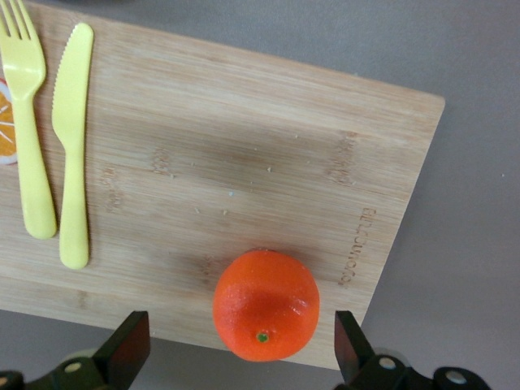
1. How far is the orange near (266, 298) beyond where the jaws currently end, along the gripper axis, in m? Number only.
0.031
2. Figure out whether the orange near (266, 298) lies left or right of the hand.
right
